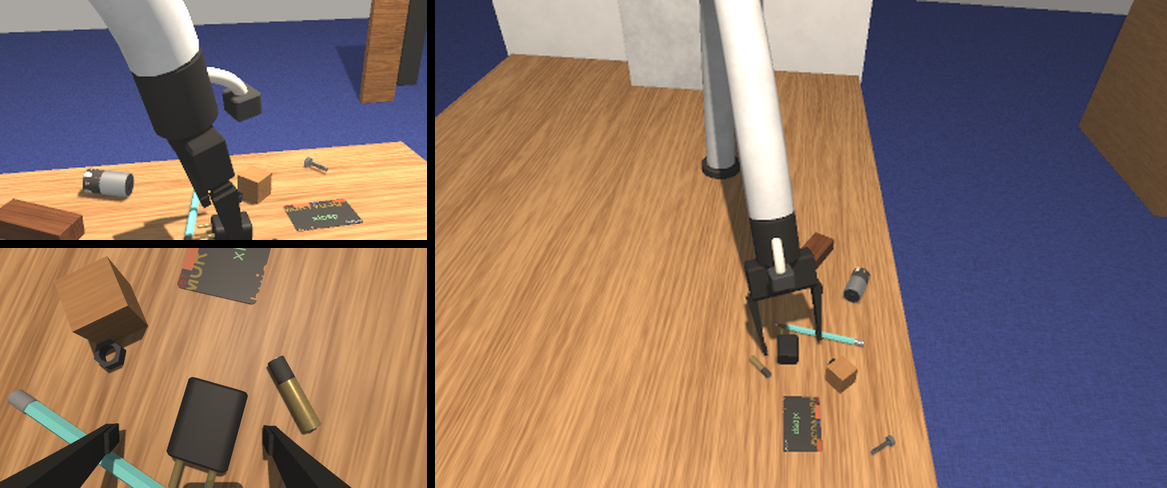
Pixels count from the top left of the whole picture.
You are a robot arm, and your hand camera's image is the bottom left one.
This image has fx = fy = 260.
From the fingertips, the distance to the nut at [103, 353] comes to 0.077m.
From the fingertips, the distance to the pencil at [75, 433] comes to 0.069m.
